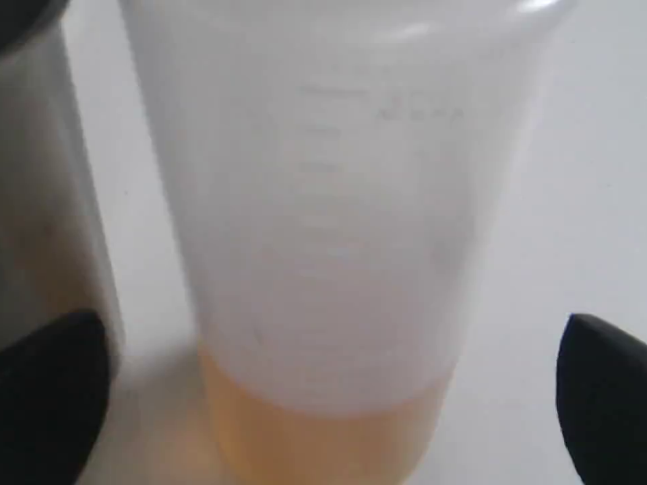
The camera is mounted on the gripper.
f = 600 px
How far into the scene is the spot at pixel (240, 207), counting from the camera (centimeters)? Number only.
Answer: 24.3
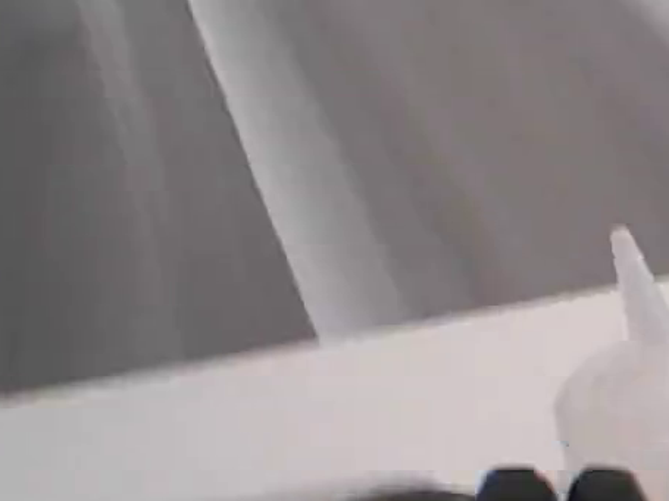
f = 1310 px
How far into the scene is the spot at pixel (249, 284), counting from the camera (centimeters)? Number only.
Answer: 94.1
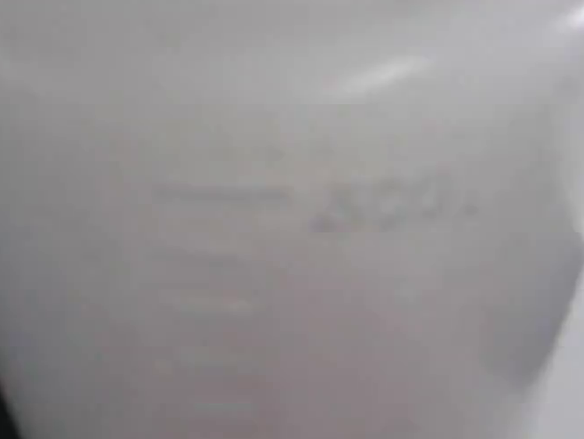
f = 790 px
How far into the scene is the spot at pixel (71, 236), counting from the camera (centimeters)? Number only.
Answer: 23.3
